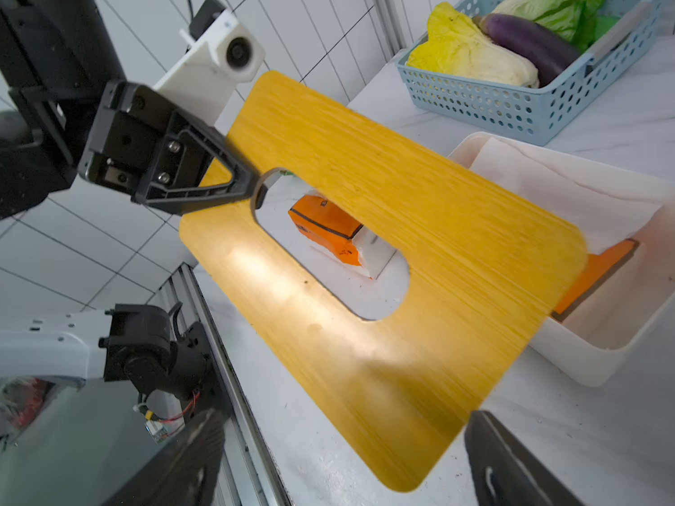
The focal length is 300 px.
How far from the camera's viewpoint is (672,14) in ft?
1.282

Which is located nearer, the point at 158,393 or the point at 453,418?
the point at 453,418

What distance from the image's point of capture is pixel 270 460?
35.4cm

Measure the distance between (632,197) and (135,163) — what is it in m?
0.356

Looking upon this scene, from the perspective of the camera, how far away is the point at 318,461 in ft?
1.058

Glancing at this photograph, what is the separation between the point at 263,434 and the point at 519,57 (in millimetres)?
565

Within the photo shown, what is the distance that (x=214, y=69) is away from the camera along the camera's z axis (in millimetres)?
203

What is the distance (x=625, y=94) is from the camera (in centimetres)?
38.3

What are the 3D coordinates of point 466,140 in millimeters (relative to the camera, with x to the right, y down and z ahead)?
(142, -115, 329)

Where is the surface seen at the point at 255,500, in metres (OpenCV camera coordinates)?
(-0.090, 0.256, 0.335)

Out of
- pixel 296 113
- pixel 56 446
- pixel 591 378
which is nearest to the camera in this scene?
pixel 296 113

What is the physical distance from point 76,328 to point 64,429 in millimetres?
385

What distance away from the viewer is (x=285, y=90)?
0.614 ft

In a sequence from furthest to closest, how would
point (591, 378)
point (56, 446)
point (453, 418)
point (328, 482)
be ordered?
point (56, 446), point (328, 482), point (591, 378), point (453, 418)

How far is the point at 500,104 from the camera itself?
0.392 metres

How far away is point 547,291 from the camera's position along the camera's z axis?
4.31 inches

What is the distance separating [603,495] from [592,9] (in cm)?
52.8

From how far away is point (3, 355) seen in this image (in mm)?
322

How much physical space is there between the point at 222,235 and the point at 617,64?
512mm

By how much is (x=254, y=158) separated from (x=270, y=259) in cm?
6.3

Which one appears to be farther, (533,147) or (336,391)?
(533,147)

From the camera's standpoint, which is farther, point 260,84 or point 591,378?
point 591,378

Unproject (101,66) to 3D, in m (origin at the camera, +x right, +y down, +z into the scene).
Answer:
(-0.163, -0.120, 0.213)
